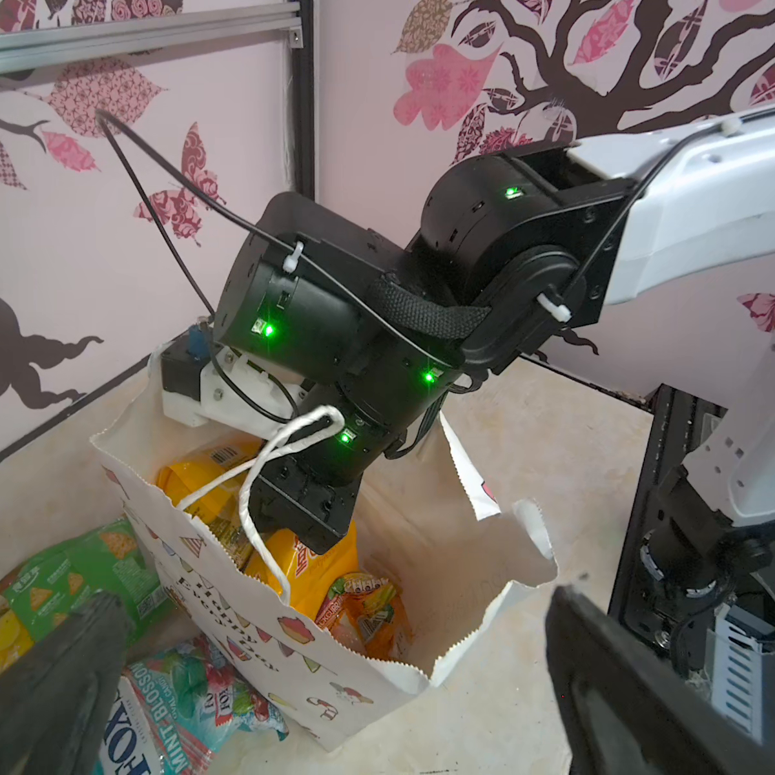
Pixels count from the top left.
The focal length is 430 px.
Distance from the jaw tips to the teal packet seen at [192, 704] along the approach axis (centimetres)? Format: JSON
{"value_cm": 14.0}

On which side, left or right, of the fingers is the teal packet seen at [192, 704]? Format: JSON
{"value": "left"}

